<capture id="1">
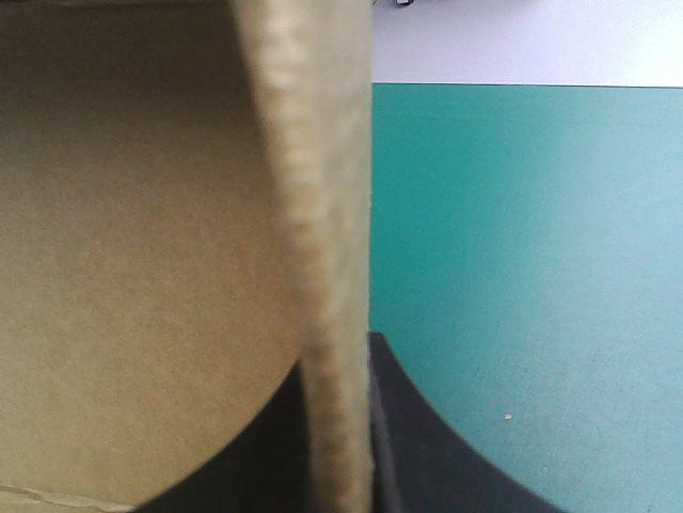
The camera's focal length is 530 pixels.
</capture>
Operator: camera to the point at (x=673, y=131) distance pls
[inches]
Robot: 20.1
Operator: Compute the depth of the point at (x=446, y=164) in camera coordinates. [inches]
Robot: 23.4
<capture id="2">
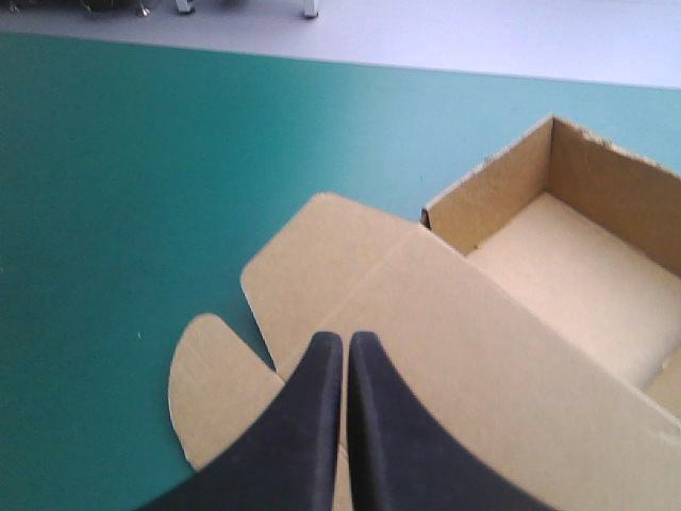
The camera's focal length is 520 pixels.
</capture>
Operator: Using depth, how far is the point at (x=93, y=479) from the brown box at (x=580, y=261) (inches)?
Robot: 18.8
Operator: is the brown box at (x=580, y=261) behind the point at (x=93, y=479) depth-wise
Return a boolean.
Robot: true
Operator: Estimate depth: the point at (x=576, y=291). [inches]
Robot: 19.5
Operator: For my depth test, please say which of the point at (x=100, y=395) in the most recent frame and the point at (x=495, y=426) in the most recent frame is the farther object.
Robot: point at (x=100, y=395) in the most recent frame
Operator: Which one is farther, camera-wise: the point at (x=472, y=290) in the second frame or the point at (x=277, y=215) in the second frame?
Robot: point at (x=277, y=215) in the second frame
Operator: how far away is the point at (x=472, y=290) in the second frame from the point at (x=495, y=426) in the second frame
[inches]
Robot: 3.7
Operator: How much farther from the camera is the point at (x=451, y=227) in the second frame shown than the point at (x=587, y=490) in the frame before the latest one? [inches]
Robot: 4.5
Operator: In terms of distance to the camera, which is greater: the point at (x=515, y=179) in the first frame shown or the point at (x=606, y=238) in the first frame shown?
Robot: point at (x=515, y=179) in the first frame shown
